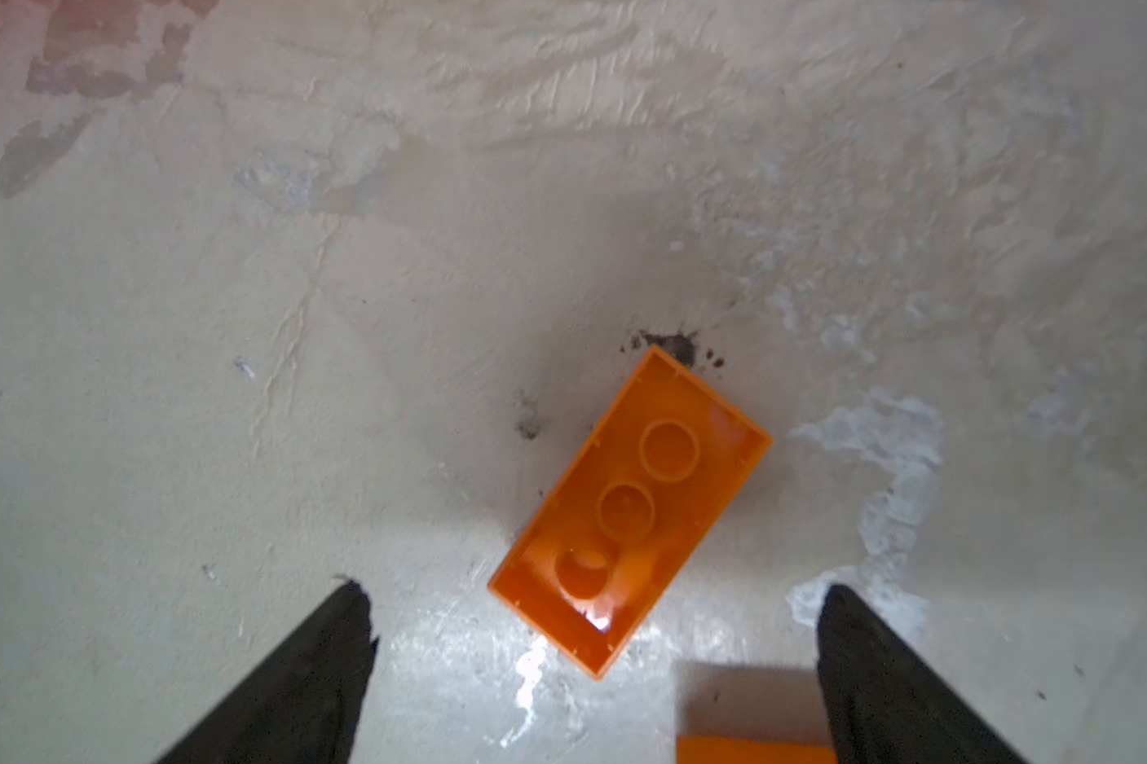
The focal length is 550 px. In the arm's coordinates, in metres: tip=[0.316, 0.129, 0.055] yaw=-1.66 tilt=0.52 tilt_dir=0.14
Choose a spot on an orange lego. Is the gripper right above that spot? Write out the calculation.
Orange lego: at (665, 461)
Where the gripper would land: (615, 562)
Gap right in the picture ≈ 0.011 m
Gap up in the picture ≈ 0.022 m
Picture right, in the arm's axes = (cos(yaw), sin(yaw)) = (cos(-1.66), sin(-1.66)) = (-0.089, -0.996)
Picture up, in the arm's axes = (-sin(yaw), cos(yaw)) = (0.996, -0.089)
Move = gap right × picture right + gap up × picture up = 0.011 × (-0.089, -0.996) + 0.022 × (0.996, -0.089) = (0.021, -0.013) m
New position = tip + move = (0.316, 0.129) + (0.021, -0.013) = (0.337, 0.116) m
Length of the move = √(0.021² + (-0.013)²) = 0.025 m
Lined up (within 0.02 m)? 0.025 ≥ 0.02, so no
